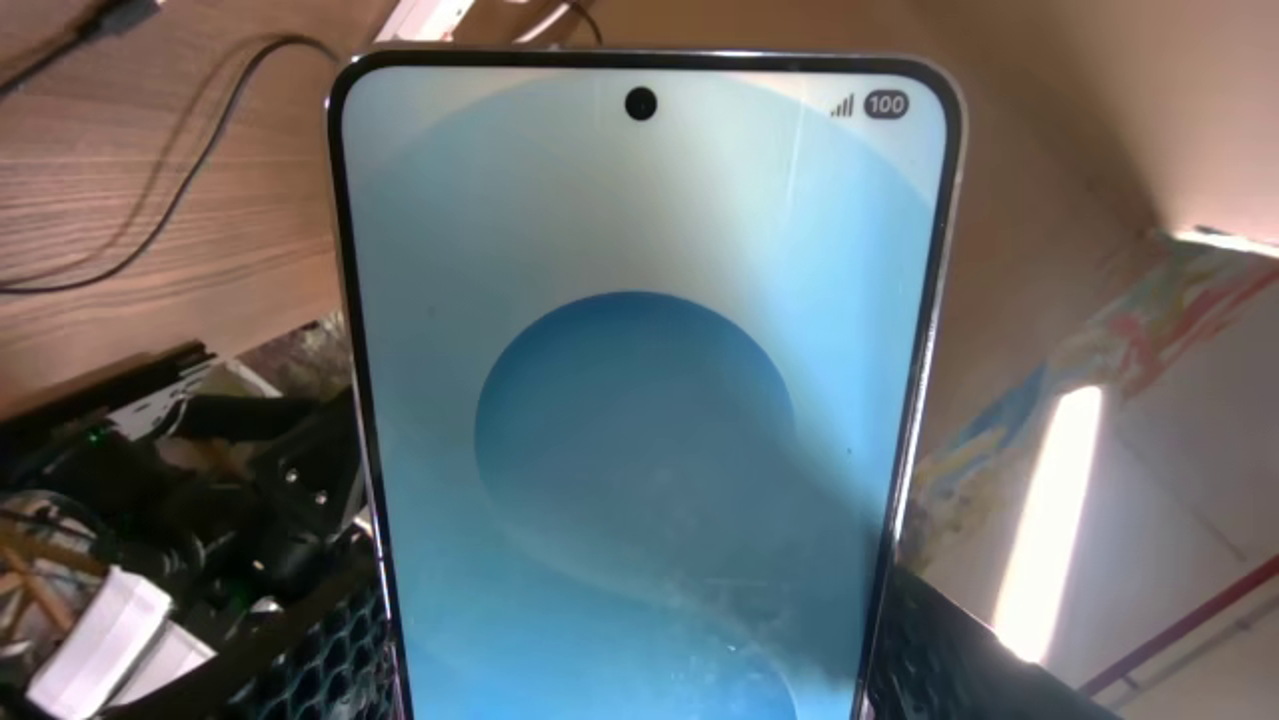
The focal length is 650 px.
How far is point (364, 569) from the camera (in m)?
0.09
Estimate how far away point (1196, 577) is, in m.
2.31
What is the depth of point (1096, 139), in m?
0.74
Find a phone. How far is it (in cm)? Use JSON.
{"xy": [642, 223], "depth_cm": 7.4}
